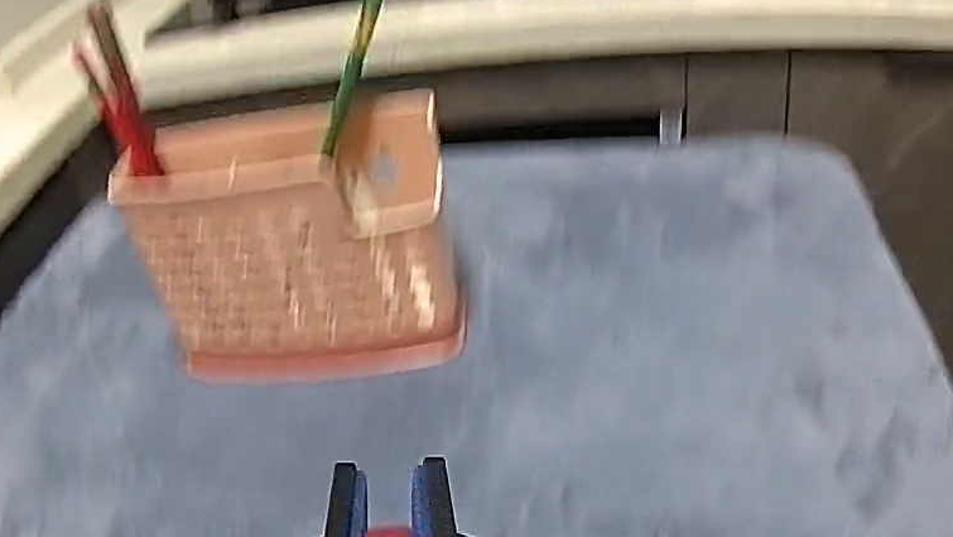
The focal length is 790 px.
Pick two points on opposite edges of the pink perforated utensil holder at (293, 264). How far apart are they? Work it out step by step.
True span ~ 16.6 cm
Edges: (266, 113), (304, 378)
Apparent span = sqrt((304 - 266)**2 + (378 - 113)**2) = 268 px
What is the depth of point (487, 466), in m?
0.411
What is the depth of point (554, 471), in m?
0.399
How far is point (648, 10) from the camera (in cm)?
73.3
